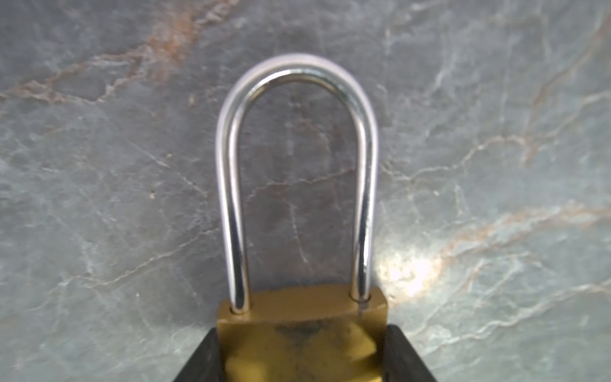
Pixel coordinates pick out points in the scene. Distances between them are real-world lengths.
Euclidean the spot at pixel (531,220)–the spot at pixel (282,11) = 10 centimetres
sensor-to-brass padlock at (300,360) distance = 8 centimetres
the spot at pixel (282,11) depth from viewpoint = 7 centimetres
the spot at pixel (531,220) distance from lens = 9 centimetres
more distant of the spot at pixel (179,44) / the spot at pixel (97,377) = The spot at pixel (97,377)
